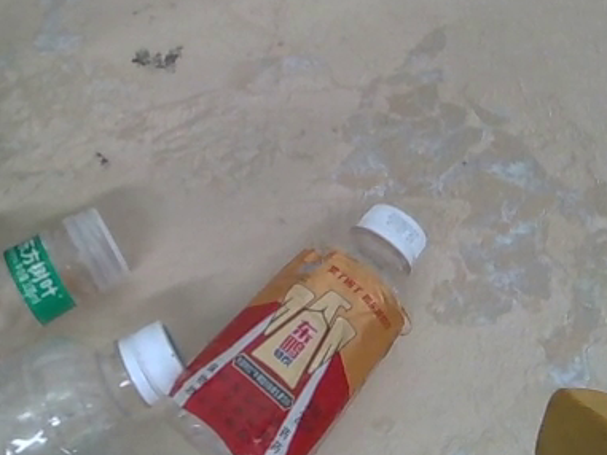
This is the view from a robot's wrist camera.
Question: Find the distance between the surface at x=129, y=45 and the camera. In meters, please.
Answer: around 0.378 m

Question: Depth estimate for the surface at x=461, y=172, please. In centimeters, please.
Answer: around 33.9 cm

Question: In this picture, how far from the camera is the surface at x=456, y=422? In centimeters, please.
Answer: around 29.3 cm

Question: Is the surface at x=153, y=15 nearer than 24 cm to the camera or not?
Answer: no

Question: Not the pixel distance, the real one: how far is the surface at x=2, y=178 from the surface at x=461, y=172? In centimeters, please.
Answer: around 25.6 cm

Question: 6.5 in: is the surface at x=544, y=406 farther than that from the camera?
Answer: yes

